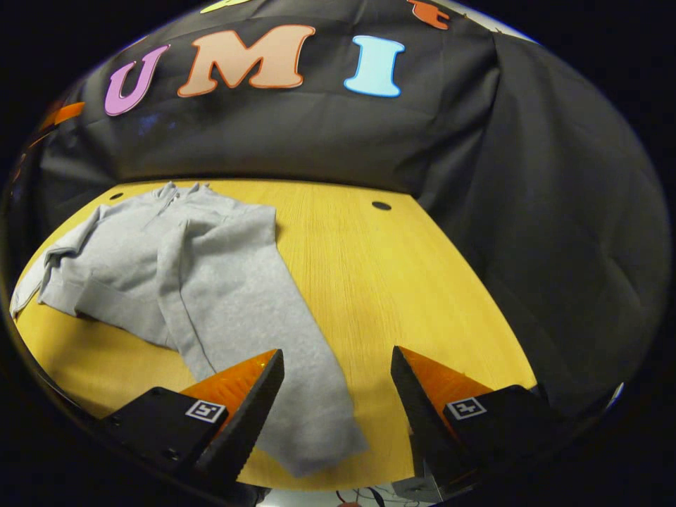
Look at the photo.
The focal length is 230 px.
Q: Is it the case that the surface at column 324, row 427 is closer to the camera than the grey zip-collar sweatshirt seen at column 167, row 267? True or false?
A: true
Q: Along the optical axis, what's the offset from the yellow wooden table seen at column 378, row 282 to the surface at column 440, row 201? Reply in plain English.
A: The additional distance from the camera to the surface at column 440, row 201, beyond the yellow wooden table seen at column 378, row 282, is 38.0 centimetres.
Q: Say which is nearer to the lens: the surface at column 217, row 228 or the surface at column 265, row 103. Reply in plain English.
A: When the surface at column 217, row 228 and the surface at column 265, row 103 are compared by distance to the camera, the closer is the surface at column 217, row 228.
